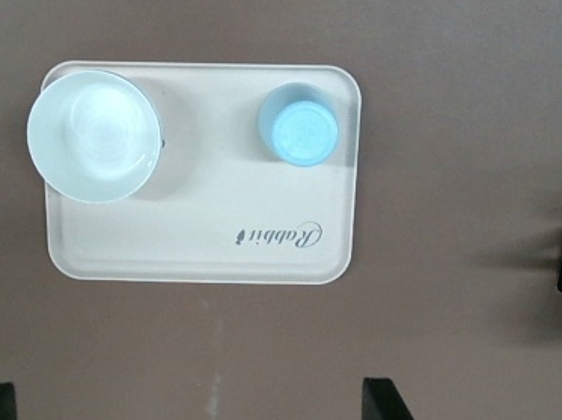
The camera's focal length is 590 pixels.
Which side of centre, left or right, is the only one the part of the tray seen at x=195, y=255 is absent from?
right
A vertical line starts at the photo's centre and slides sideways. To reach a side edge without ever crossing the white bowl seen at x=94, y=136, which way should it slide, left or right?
right
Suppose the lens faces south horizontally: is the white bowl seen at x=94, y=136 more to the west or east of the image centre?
east
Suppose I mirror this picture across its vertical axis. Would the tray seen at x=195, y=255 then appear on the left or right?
right
